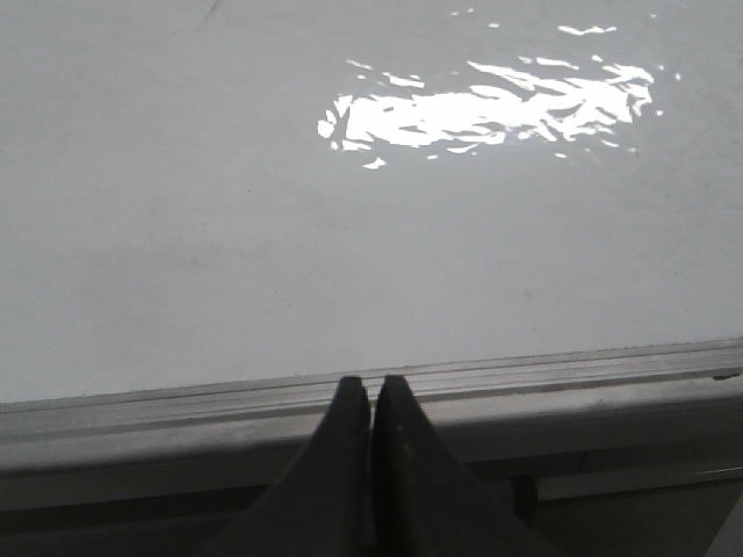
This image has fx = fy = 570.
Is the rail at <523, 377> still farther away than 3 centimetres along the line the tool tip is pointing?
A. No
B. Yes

B. Yes

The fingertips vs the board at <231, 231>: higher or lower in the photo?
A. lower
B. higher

A. lower

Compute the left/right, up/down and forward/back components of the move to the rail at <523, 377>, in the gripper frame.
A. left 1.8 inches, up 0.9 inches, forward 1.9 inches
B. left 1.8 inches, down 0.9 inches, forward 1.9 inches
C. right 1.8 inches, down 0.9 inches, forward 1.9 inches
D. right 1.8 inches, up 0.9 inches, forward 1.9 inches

C. right 1.8 inches, down 0.9 inches, forward 1.9 inches

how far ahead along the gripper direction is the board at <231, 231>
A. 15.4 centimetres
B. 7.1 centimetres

B. 7.1 centimetres

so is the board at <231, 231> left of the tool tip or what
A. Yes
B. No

A. Yes

